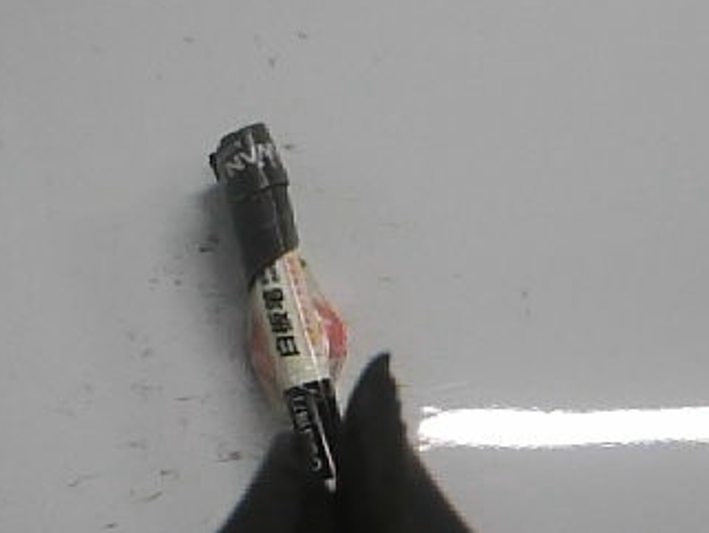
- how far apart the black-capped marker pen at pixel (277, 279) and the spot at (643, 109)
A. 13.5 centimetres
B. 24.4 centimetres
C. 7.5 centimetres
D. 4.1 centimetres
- A. 13.5 centimetres
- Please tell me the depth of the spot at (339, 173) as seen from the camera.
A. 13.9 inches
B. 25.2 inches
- A. 13.9 inches
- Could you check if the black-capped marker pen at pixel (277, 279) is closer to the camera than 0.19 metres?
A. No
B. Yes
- A. No
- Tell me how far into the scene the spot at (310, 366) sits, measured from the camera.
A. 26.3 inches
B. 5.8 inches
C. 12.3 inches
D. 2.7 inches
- C. 12.3 inches
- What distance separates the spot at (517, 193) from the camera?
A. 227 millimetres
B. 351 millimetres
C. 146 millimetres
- B. 351 millimetres
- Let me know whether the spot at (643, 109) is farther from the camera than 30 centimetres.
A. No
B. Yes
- B. Yes
